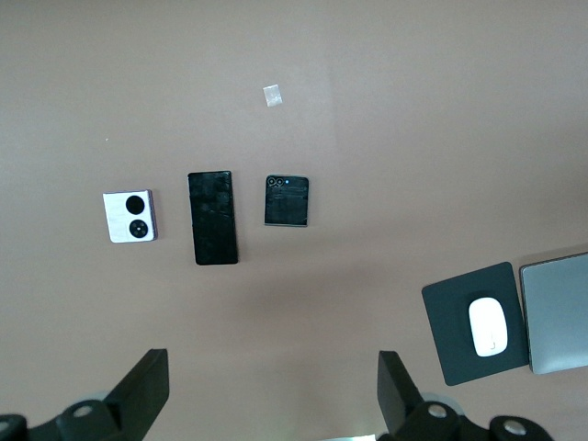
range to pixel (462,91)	0.563 metres
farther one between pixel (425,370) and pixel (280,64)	pixel (425,370)
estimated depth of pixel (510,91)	0.563 metres
